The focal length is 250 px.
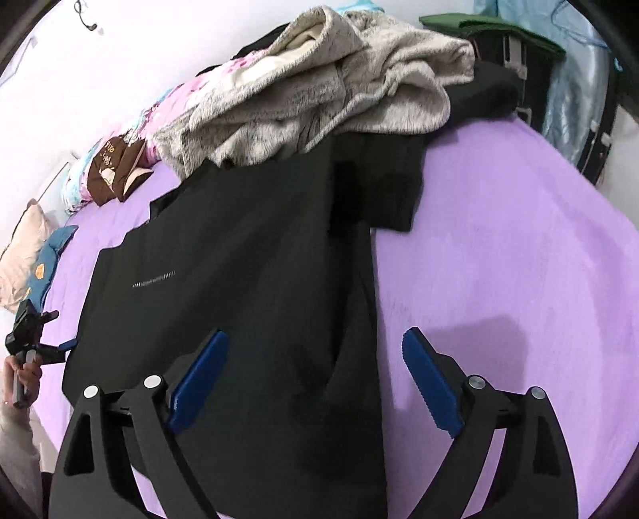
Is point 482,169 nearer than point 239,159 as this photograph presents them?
Yes

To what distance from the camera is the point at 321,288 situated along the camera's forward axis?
0.183 m

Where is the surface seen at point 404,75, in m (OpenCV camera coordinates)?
(0.113, -0.242, 0.227)

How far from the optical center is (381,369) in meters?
0.176

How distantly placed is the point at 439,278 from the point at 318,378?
12.7cm

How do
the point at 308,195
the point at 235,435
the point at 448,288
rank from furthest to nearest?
the point at 308,195 > the point at 448,288 > the point at 235,435

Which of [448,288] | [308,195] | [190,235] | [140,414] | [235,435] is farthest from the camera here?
[190,235]

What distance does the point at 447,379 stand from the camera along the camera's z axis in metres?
0.070

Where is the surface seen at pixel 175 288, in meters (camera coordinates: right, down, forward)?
(-0.150, 0.023, 0.236)

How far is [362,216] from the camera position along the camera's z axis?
0.246 metres

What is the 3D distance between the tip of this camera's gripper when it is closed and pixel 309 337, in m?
0.043

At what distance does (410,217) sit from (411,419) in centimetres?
18.2

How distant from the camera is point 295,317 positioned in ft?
0.589

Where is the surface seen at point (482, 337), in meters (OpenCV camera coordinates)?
(0.124, 0.052, 0.147)

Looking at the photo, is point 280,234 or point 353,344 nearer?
point 353,344

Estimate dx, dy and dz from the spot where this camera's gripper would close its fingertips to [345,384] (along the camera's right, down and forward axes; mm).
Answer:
(19, 41, 20)

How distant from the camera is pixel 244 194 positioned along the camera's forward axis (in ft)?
0.800

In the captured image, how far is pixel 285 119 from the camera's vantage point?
0.896 ft

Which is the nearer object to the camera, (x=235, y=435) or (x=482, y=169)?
(x=235, y=435)

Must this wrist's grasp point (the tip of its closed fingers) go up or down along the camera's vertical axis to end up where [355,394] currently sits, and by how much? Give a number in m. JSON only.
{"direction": "down", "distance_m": 0.048}

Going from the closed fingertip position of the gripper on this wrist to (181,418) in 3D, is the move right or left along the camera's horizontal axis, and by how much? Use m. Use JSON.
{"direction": "left", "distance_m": 0.043}

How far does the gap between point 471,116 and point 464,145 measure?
0.228 ft

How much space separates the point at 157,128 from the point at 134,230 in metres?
0.548

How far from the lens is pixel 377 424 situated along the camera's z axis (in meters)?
0.143

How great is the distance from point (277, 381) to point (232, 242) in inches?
5.18

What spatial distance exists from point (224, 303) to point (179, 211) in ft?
0.536

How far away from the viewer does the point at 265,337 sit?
0.179m
